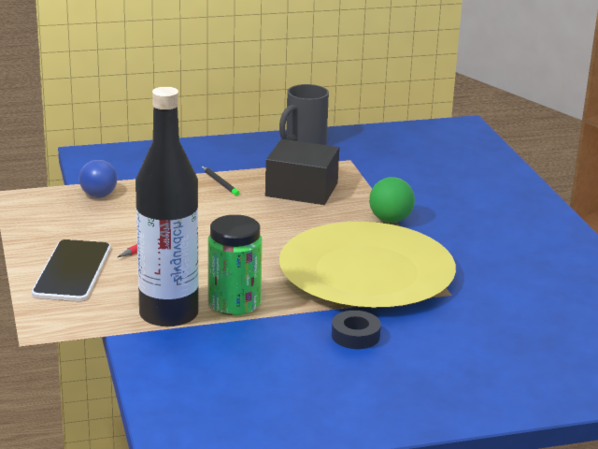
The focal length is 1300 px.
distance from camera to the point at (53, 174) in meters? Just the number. 2.29
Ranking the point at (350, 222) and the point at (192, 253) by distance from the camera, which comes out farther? point at (350, 222)
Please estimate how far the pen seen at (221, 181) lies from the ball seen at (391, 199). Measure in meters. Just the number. 0.29
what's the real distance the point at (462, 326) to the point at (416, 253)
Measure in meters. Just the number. 0.18
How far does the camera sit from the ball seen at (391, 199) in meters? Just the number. 1.86
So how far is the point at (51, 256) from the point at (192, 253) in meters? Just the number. 0.26
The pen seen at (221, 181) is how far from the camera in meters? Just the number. 1.99
